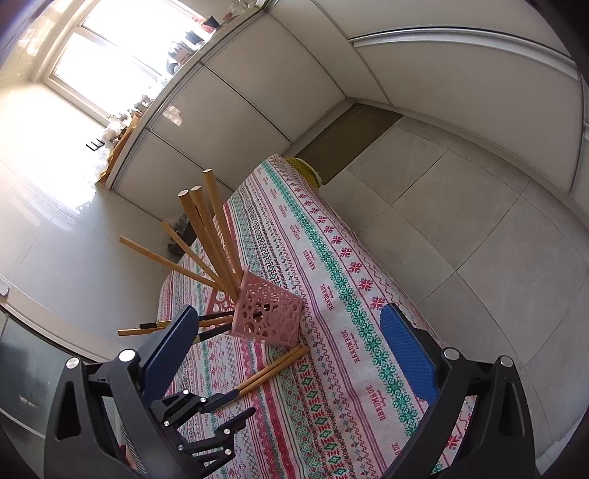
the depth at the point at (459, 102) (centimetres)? 38.1
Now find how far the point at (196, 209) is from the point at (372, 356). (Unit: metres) 0.209
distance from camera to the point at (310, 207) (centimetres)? 38.7
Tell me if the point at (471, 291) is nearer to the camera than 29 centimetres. No
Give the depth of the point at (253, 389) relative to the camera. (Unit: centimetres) 27.5
